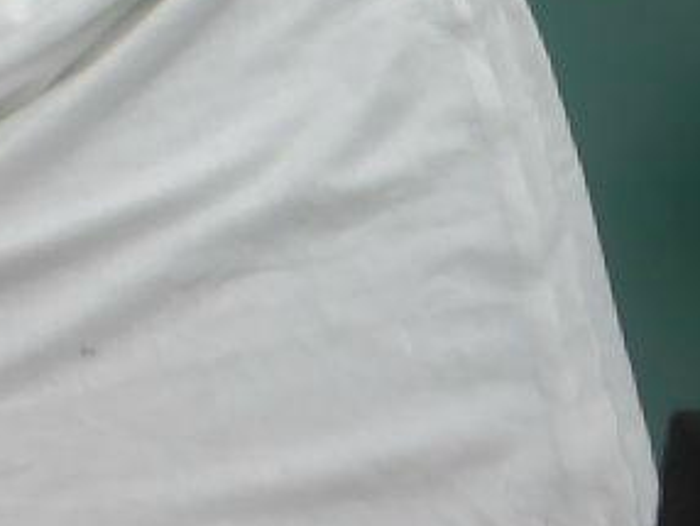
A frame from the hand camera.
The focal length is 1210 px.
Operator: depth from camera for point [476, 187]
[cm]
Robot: Approximately 40 centimeters
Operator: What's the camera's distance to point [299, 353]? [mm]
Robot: Approximately 382 millimeters
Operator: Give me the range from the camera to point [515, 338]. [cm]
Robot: Approximately 39 centimeters
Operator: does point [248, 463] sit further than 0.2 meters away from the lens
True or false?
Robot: True
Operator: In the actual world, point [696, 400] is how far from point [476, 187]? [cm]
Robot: Approximately 10 centimeters
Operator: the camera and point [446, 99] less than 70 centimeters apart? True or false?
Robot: True
